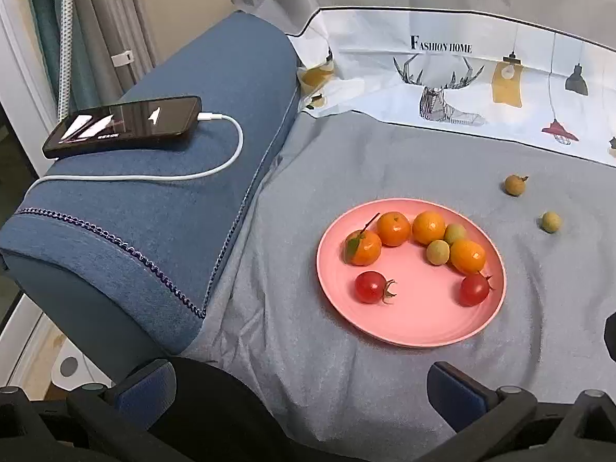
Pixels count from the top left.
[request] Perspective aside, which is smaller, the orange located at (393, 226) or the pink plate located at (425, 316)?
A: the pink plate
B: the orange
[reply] B
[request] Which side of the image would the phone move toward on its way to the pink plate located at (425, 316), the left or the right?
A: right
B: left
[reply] A
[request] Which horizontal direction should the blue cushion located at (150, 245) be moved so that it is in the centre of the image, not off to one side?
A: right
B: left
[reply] A
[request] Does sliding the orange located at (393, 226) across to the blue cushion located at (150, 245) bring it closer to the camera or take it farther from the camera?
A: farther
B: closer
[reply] B
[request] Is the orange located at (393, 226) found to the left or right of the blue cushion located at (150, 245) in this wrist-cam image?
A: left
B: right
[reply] B
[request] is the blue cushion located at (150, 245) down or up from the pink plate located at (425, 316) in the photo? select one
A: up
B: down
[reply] A
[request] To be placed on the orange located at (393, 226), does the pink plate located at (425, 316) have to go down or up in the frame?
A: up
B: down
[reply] A
